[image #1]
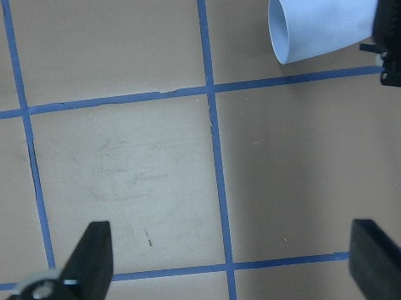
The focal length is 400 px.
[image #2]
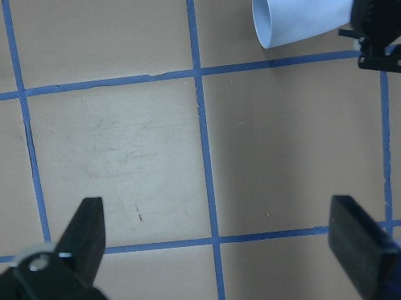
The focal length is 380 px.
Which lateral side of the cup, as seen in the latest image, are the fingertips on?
left
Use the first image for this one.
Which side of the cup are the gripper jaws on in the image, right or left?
left
